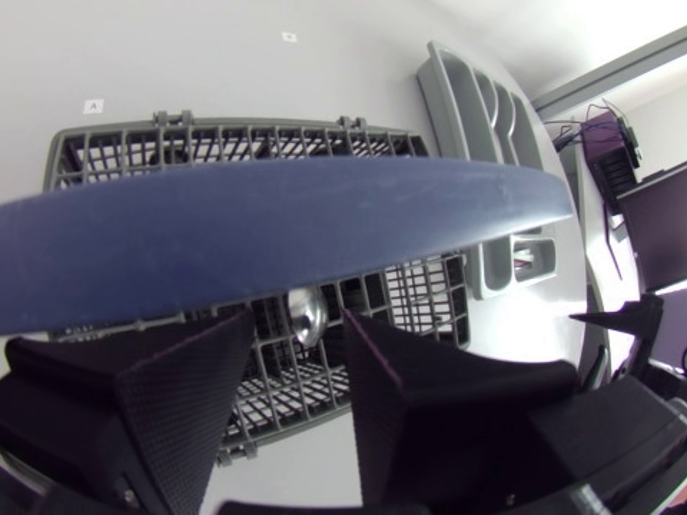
Need the farther of the spot at pixel (501, 241) and the spot at pixel (299, 43) from the camera. Answer: The spot at pixel (501, 241).
Need the farther of the spot at pixel (405, 123) and the spot at pixel (266, 418) from the camera. Answer: The spot at pixel (405, 123).
Need the farther of the spot at pixel (352, 226) and the spot at pixel (398, 100) from the camera. Answer: The spot at pixel (398, 100).
